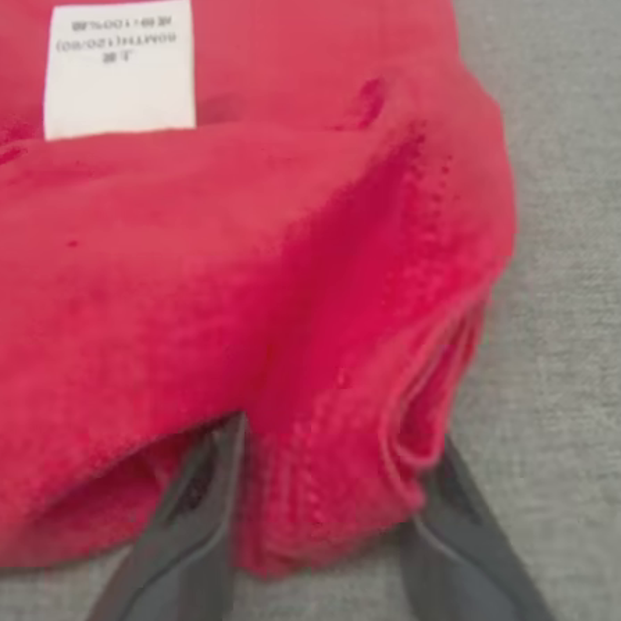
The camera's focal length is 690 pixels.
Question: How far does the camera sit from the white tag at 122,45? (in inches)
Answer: Roughly 5.0 in.

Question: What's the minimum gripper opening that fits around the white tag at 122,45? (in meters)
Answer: 0.028 m, roughly.

